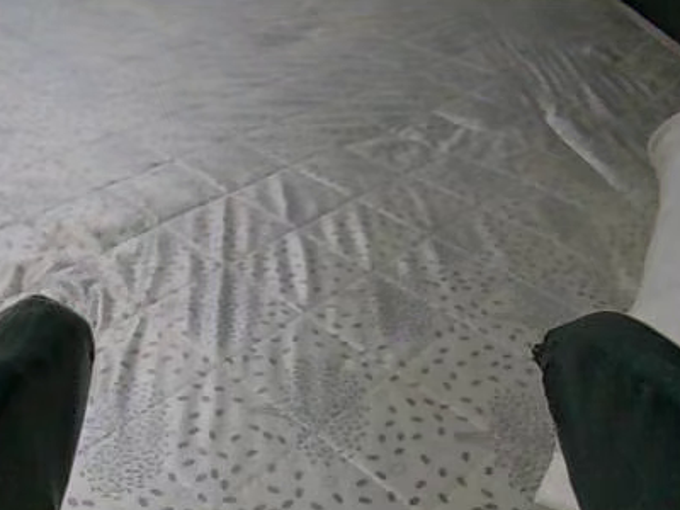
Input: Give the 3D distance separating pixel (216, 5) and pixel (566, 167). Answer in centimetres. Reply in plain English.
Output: Around 68.6cm.
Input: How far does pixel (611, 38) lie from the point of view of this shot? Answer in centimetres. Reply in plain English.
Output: Approximately 129.6cm.
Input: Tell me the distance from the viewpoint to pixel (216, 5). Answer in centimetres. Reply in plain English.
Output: About 124.4cm from the camera.
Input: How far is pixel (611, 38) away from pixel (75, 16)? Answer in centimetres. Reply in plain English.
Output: Roughly 91.9cm in a straight line.
